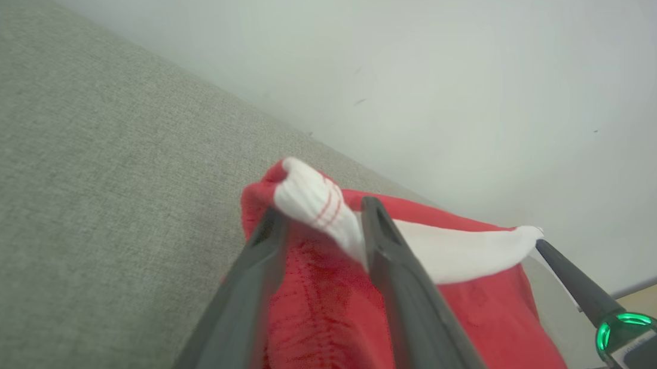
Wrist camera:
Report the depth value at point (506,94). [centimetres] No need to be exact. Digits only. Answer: 43
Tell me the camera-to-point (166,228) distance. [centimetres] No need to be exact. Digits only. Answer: 14
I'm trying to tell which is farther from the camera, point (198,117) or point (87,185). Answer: point (198,117)
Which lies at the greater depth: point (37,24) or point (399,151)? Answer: point (399,151)
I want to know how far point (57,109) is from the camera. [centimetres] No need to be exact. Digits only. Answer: 14
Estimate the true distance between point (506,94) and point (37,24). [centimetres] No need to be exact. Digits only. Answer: 52
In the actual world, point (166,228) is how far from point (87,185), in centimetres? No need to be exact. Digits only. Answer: 4
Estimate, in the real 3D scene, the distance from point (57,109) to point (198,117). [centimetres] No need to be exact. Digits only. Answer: 8
